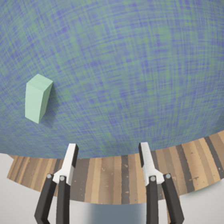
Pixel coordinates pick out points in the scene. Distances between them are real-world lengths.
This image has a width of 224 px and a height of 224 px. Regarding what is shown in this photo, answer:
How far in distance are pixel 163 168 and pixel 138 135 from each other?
369mm

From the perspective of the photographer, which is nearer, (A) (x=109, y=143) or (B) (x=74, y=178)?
(A) (x=109, y=143)

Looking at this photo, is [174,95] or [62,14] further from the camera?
[174,95]

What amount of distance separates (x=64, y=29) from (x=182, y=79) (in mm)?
187

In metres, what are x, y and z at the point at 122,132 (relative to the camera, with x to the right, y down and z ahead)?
(0.022, 0.044, 0.243)

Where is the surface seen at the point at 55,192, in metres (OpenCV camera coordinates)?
(-0.330, 0.472, 0.504)

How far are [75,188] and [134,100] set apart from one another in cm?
58.9

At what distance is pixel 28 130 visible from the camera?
26.1 centimetres

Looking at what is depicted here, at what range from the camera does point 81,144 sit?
0.283 metres

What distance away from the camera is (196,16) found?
8.6 cm

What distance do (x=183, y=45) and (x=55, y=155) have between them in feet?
1.443

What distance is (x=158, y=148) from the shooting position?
287 mm

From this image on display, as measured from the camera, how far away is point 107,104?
195 millimetres

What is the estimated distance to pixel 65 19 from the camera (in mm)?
105

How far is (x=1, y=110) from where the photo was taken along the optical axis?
0.215 meters

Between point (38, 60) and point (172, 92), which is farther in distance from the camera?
point (172, 92)

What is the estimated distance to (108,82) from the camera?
0.548 feet
